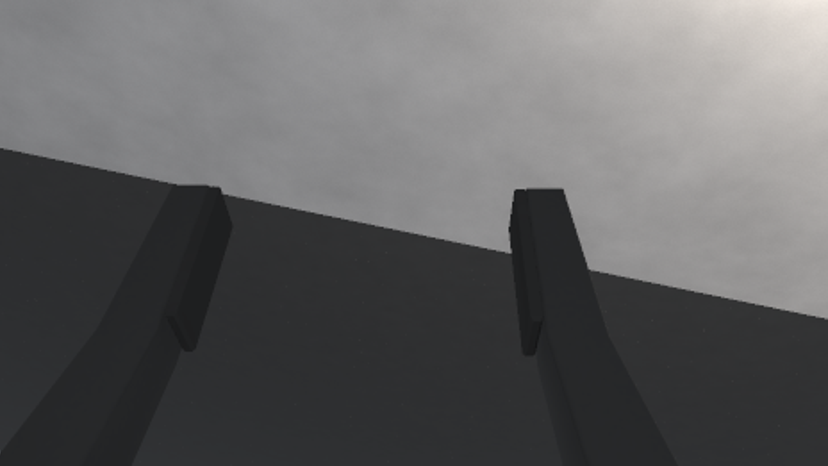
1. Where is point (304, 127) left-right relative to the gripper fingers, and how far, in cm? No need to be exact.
left: 7 cm
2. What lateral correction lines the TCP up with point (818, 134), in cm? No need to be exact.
right: 21 cm
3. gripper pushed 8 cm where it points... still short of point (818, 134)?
yep
